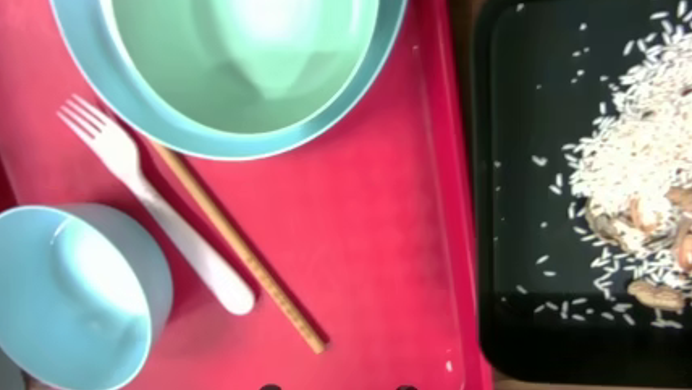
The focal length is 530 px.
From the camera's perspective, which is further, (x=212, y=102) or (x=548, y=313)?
(x=548, y=313)

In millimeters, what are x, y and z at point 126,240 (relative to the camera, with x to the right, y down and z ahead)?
(-126, 26, 299)

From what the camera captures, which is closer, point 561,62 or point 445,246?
point 561,62

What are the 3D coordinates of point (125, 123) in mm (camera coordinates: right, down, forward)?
(-128, -41, 304)

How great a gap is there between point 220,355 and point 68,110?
0.177 meters

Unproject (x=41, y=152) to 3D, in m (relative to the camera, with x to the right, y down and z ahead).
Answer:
(-0.190, -0.026, 0.323)

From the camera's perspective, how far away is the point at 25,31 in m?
0.302

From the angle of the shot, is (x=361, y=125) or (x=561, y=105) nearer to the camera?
(x=561, y=105)

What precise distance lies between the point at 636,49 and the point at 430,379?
205 millimetres

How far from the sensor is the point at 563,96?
25.2 cm

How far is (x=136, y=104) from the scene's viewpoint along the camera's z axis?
11.28 inches

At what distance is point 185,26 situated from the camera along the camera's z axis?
0.867 ft

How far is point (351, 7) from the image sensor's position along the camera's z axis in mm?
251

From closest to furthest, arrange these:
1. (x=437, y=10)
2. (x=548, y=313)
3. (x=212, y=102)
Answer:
(x=437, y=10)
(x=212, y=102)
(x=548, y=313)

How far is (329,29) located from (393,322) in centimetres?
16.5

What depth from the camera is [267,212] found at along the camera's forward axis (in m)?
0.301

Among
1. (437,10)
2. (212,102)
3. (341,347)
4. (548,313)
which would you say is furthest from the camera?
(341,347)

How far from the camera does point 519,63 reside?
0.252 metres

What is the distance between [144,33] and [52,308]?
20.3cm

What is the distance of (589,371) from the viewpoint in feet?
0.840

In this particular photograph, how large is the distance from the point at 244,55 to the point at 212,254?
116mm

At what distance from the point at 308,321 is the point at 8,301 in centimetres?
18.7

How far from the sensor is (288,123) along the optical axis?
0.241 metres
